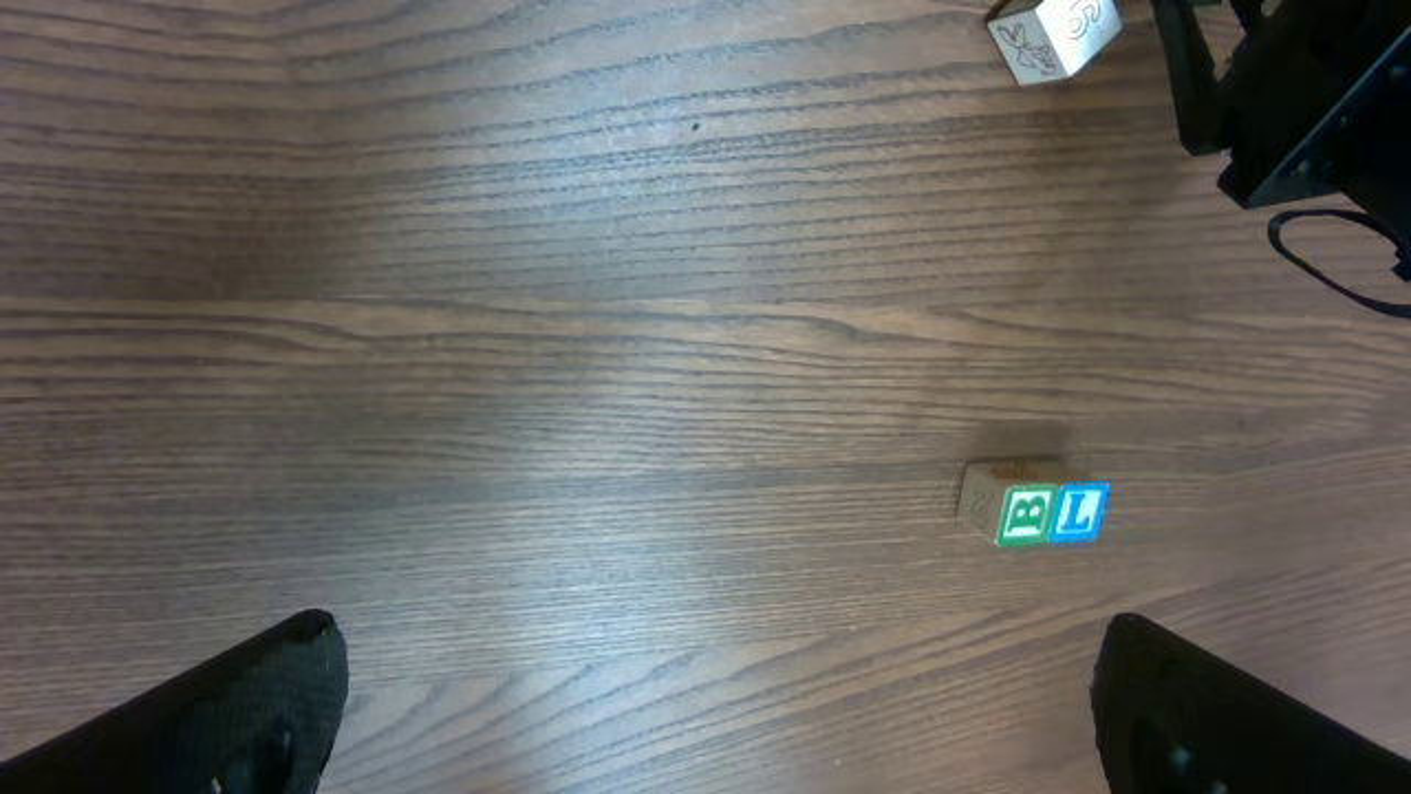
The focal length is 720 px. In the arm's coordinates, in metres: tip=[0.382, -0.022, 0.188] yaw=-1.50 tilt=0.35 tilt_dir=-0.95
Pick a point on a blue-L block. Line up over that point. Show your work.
Blue-L block: pixel (1081, 514)
Going straight down, the gripper lands at: (554, 351)
Gap right in the image ≈ 0.237 m
Gap up in the image ≈ -0.084 m
Image right, in the arm's axes = (cos(yaw), sin(yaw)) = (cos(-1.50), sin(-1.50)) = (0.071, -0.997)
Image up, in the arm's axes = (-sin(yaw), cos(yaw)) = (0.997, 0.071)
Move = gap right × image right + gap up × image up = 0.237 × (0.071, -0.997) + (-0.084) × (0.997, 0.071) = (-0.067, -0.242) m
New position = tip + move = (0.382, -0.022) + (-0.067, -0.242) = (0.315, -0.264) m
Length of the move = √((-0.067)² + (-0.242)²) = 0.251 m
Lined up to begin with (within 0.02 m)? 0.251 ≥ 0.02, so no
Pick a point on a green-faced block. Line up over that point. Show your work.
Green-faced block: pixel (1030, 499)
Going straight down, the gripper lands at: (554, 351)
Gap right in the image ≈ 0.207 m
Gap up in the image ≈ -0.073 m
Image right, in the arm's axes = (cos(yaw), sin(yaw)) = (cos(-1.50), sin(-1.50)) = (0.071, -0.997)
Image up, in the arm's axes = (-sin(yaw), cos(yaw)) = (0.997, 0.071)
Move = gap right × image right + gap up × image up = 0.207 × (0.071, -0.997) + (-0.073) × (0.997, 0.071) = (-0.058, -0.212) m
New position = tip + move = (0.382, -0.022) + (-0.058, -0.212) = (0.324, -0.234) m
Length of the move = √((-0.058)² + (-0.212)²) = 0.220 m
Lined up to begin with (within 0.02 m)? 0.220 ≥ 0.02, so no
